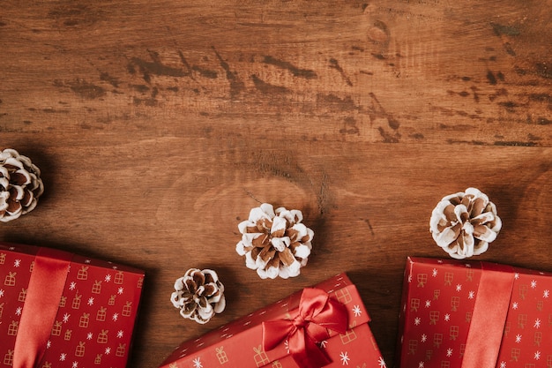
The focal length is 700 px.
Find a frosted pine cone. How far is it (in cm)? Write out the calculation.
Position in the image: (274, 242)
Edge pixels: (249, 216), (300, 267)
Apparent size = √((300 − 249)² + (267 − 216)²) = 72 px
Real size ≈ 4.9 cm
Distance from the camera = focal length × real size ÷ apparent size = 700 × 4.9 ÷ 72 = 47.6 cm
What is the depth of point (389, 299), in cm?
51.4
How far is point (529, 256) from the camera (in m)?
0.511
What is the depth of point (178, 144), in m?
0.507
